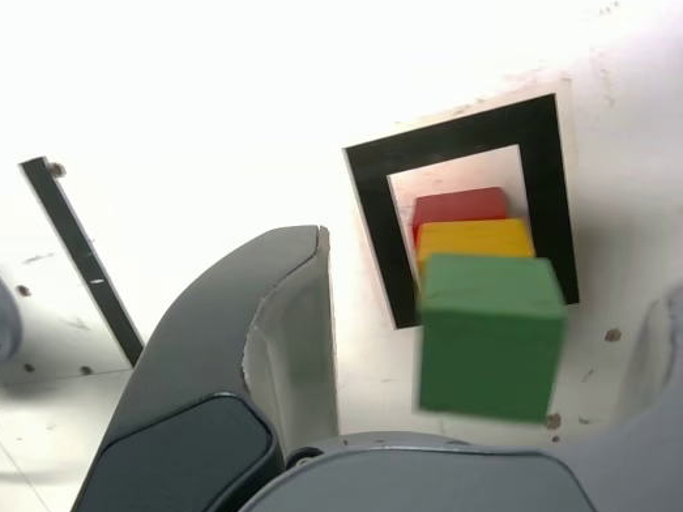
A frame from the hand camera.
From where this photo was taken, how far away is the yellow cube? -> 19.1 cm
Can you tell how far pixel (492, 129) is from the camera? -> 23.7 cm
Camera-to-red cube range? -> 23.4 cm
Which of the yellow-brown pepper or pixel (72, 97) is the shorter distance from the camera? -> not in frame
